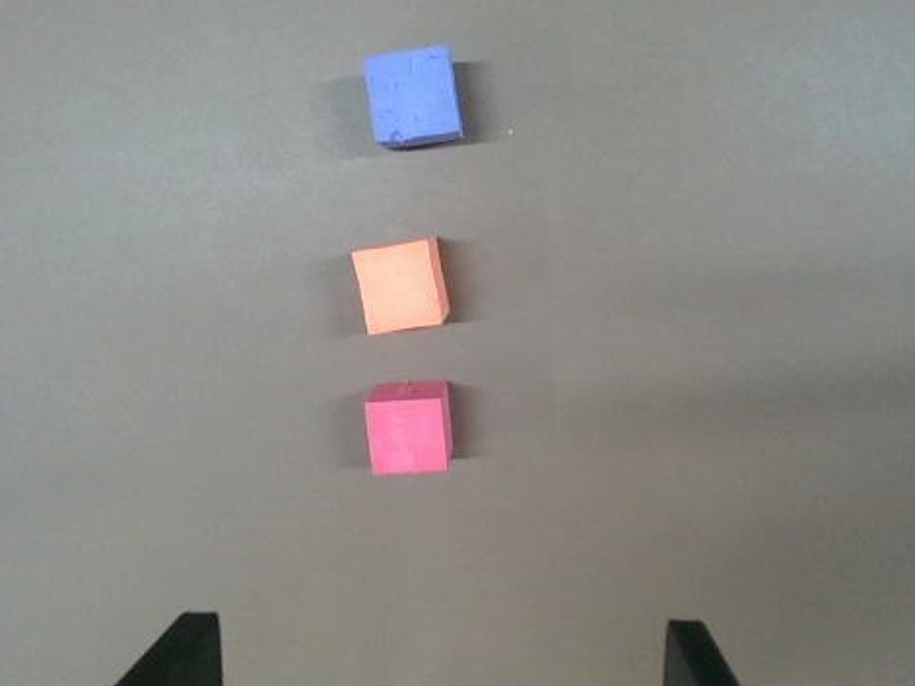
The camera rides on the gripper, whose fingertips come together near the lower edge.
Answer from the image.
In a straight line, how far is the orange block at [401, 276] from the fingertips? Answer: 16.6 inches.
